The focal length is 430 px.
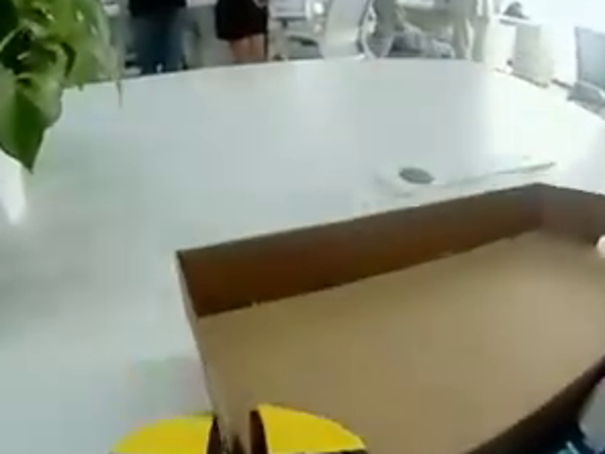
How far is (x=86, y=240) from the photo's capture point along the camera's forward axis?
35.3cm

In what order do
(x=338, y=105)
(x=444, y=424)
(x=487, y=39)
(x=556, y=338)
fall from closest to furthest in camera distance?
(x=444, y=424) → (x=556, y=338) → (x=338, y=105) → (x=487, y=39)

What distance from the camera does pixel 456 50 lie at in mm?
3418

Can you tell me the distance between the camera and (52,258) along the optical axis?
32.7 cm

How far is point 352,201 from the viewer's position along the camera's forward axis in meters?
0.433

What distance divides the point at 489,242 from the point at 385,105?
0.471m

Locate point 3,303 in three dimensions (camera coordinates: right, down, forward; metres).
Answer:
(-0.231, 0.062, 0.275)

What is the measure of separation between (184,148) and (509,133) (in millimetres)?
509

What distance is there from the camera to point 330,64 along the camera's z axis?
0.954 m

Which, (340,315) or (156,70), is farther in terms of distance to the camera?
(156,70)

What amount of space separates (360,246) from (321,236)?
2.6 centimetres

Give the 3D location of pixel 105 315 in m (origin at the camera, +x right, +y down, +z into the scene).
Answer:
(-0.139, 0.064, 0.280)

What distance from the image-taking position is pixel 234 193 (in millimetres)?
435

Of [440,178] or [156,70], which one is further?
[156,70]

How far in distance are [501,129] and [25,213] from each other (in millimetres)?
694

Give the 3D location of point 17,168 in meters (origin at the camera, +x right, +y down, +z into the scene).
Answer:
(-0.288, -0.060, 0.368)

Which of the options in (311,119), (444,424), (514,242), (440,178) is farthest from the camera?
(311,119)

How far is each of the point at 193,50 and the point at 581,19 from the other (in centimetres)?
422.7

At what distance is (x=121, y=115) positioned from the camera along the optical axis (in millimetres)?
634

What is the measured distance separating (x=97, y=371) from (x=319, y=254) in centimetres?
15.7

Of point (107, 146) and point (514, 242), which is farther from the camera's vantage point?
point (107, 146)

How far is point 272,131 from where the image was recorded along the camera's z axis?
1.902ft

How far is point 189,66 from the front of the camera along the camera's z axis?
2.830 meters
